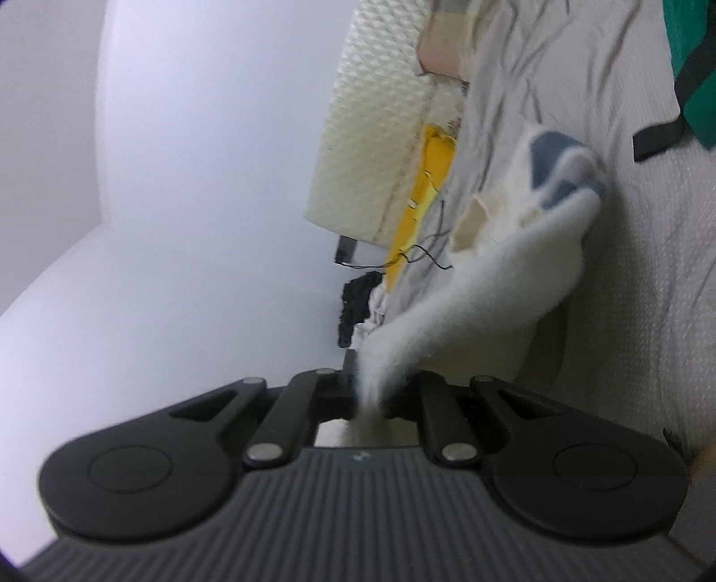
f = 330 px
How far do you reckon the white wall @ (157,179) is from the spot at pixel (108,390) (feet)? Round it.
roughly 4 ft
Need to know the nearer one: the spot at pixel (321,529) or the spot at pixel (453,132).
Looks like the spot at pixel (321,529).
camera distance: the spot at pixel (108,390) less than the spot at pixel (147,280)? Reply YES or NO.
YES.
